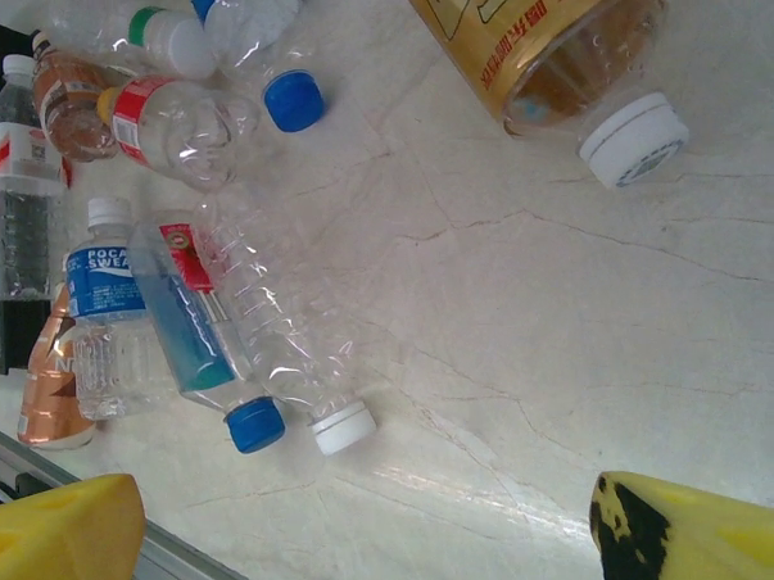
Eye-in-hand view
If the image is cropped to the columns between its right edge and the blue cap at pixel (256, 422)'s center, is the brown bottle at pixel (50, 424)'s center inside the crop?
no
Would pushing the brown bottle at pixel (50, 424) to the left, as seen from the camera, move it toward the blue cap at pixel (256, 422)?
no
